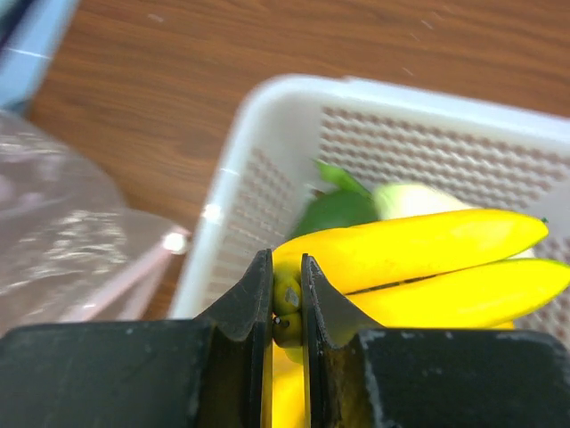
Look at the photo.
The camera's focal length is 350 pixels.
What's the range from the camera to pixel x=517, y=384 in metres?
0.030 meters.
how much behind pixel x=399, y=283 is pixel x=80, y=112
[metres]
0.205 meters.
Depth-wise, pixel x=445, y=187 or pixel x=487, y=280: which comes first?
Pixel x=487, y=280.
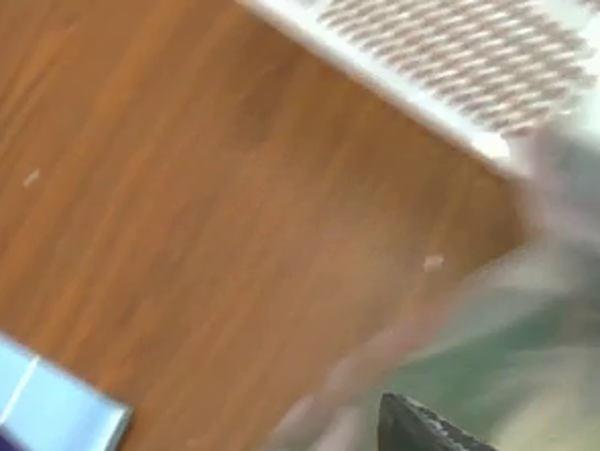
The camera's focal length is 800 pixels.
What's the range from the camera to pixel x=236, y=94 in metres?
0.522 meters.
